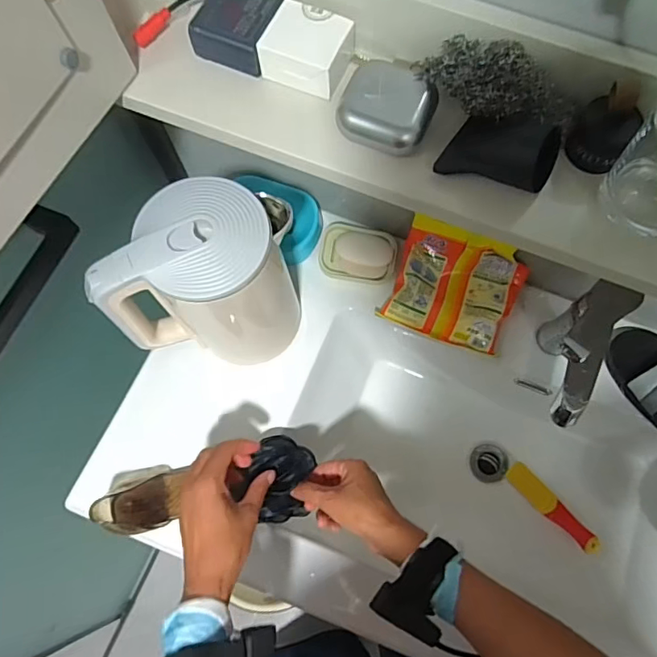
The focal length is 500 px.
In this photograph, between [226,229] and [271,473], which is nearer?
[226,229]

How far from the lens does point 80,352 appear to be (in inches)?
42.38

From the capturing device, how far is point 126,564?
4.050 ft

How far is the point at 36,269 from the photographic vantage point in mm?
573

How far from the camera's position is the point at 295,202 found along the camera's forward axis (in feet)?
2.311

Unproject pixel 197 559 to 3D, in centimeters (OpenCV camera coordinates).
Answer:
(-11.7, 20.8, 45.9)

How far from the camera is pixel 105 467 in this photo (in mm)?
650

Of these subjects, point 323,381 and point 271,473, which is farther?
point 323,381

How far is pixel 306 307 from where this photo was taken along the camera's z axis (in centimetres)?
70.5

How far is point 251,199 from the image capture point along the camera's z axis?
0.482 m

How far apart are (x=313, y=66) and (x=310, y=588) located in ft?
1.788

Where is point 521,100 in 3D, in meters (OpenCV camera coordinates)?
(0.142, -0.167, 0.358)

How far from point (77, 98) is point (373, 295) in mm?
419

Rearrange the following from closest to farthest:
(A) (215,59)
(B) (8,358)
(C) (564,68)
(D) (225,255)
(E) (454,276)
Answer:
(C) (564,68) → (A) (215,59) → (D) (225,255) → (E) (454,276) → (B) (8,358)

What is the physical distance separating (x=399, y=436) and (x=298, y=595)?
10.56 inches

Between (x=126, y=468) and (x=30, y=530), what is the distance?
0.515 m

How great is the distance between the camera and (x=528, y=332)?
68.2 cm

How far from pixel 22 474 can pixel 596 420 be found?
3.389ft

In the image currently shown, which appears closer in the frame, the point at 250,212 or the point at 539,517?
the point at 250,212

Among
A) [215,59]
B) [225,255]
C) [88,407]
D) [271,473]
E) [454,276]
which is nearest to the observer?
[215,59]

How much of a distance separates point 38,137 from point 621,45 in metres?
0.420

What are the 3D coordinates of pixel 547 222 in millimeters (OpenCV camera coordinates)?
(169, -82, 375)

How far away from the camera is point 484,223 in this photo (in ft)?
1.266
